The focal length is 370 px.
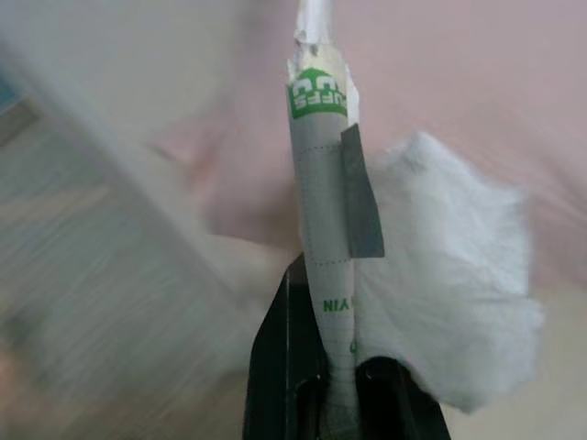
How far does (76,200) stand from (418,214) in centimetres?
100.3

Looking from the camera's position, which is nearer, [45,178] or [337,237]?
[337,237]

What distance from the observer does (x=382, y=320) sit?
67 mm

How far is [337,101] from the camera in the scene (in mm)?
68

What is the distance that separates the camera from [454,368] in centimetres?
6.5

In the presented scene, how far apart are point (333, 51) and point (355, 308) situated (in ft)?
0.164

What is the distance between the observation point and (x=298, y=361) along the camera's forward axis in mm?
64

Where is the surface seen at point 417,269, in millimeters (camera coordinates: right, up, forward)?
(23, -10, 68)

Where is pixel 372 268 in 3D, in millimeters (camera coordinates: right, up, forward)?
(15, -10, 70)

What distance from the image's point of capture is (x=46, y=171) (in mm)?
928

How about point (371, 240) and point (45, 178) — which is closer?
point (371, 240)

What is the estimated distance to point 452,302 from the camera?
0.066 metres

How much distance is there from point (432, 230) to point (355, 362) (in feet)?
0.093

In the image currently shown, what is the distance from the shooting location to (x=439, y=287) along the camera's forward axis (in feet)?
0.217

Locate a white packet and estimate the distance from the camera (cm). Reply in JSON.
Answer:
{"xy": [322, 229], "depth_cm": 6.7}

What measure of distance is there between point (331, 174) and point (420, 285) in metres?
0.026

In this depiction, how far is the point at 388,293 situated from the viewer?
6.8 centimetres

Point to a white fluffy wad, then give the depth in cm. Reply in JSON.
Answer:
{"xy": [448, 275], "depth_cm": 6.7}
